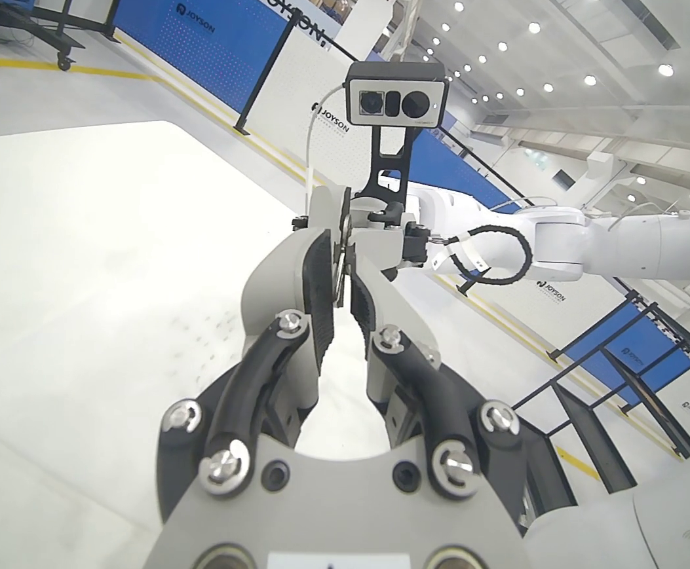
Is the point at (629,299) or the point at (365,16) the nearer one? Format: JSON
Answer:
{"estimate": "point at (629,299)"}
What's the depth of the point at (559,95) in this frame (metres)? Format: JSON
Answer:
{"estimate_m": 5.69}
How far is the point at (215,8) from me, looking through this camera (metres)? Format: JSON
Answer:
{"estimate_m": 2.37}
